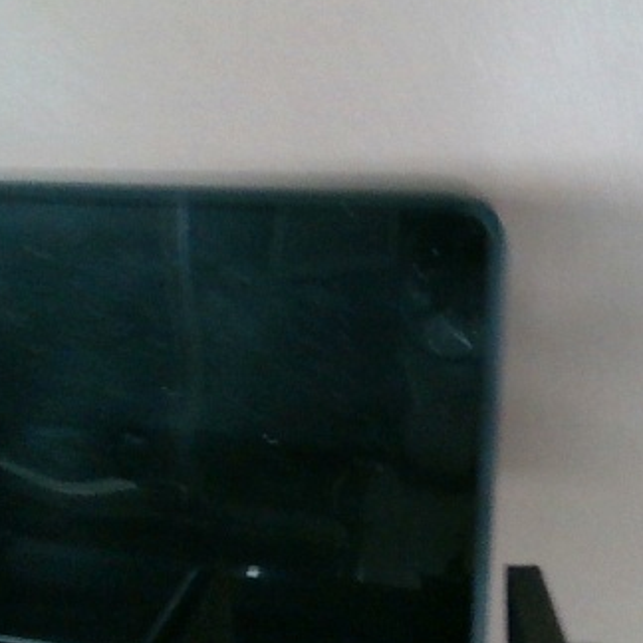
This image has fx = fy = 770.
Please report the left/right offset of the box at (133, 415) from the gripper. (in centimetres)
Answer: Left: 11.2 centimetres.
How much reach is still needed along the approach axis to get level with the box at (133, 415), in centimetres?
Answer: 17.5 centimetres.
